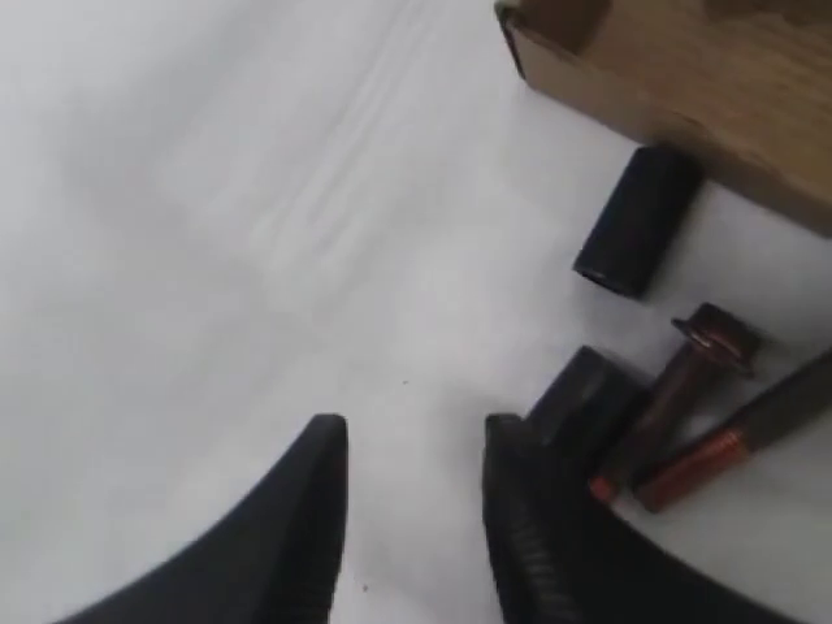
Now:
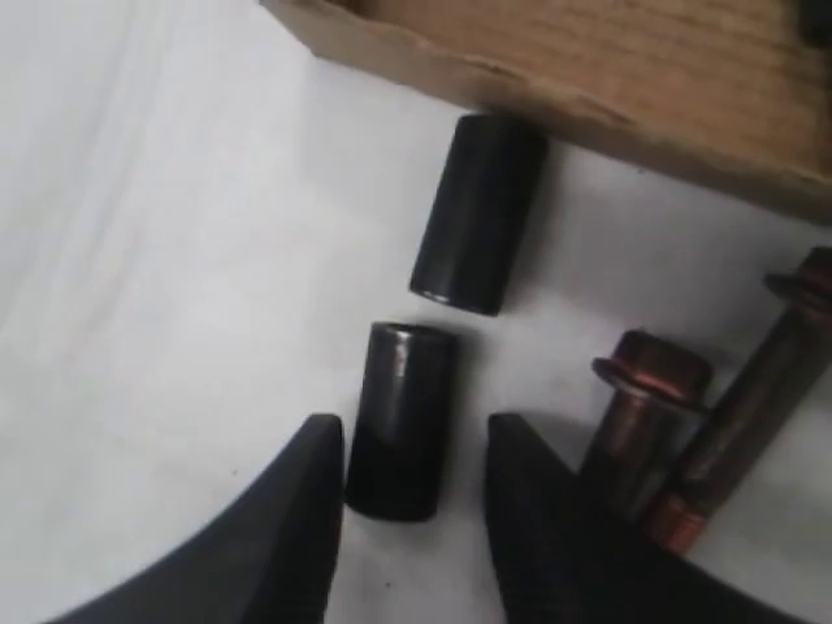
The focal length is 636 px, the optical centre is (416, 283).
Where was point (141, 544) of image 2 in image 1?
hidden
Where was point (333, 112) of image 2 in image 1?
[528, 129]
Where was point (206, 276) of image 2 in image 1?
[406, 235]
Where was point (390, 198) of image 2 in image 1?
[562, 200]
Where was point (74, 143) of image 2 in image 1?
[321, 120]
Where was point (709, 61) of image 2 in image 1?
out of view
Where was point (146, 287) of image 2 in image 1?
[358, 236]
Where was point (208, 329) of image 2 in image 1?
[401, 275]
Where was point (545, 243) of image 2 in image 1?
[680, 254]
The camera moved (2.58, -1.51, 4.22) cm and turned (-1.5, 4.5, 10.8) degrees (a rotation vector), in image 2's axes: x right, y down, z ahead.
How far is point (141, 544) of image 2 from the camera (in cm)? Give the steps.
In image 1: hidden, so can't triangulate
Depth by eye: about 14.0 cm
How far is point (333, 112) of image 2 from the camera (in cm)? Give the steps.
In image 1: (528, 129)
Lens distortion: small
Without the rotation = (528, 129) rotated by (1.5, -4.5, -10.8) degrees = (446, 99)
Parallax in x = 446 - 333 = 113 px
Pixels from centre = 446 - 416 = 30 px
Depth = (focal length * move right - pixels from centre * move ahead) / parallax = (636 * 2.58 - 30 * 4.22) / 113 = (1640.88 - 126.6) / 113 = 1514.28 / 113 = 13.4 cm
